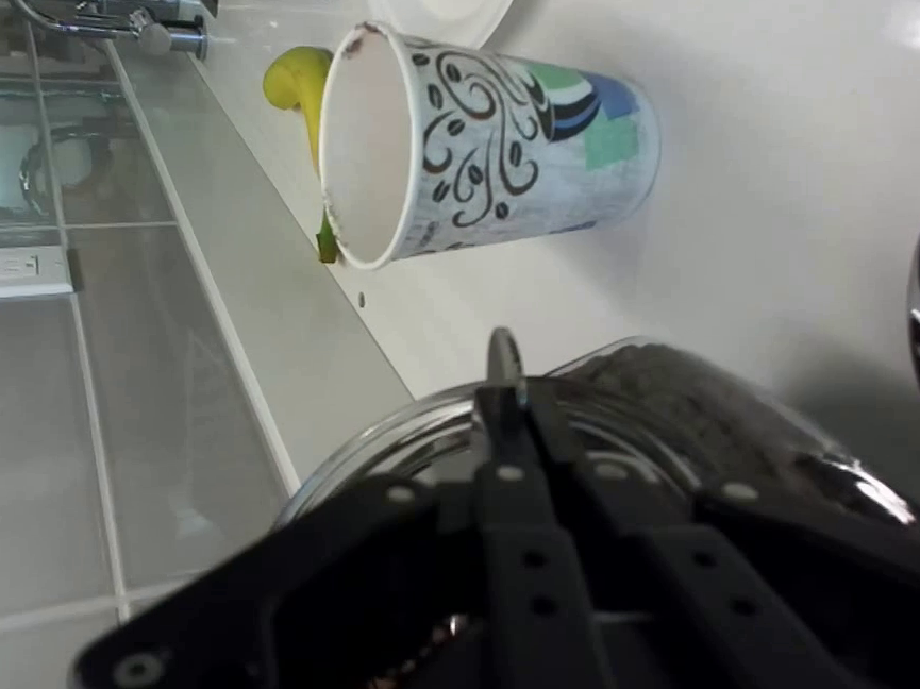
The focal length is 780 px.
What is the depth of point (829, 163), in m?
0.242
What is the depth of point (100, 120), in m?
0.888
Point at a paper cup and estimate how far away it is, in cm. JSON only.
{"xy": [488, 147], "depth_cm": 26.4}
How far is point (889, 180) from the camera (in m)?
0.225
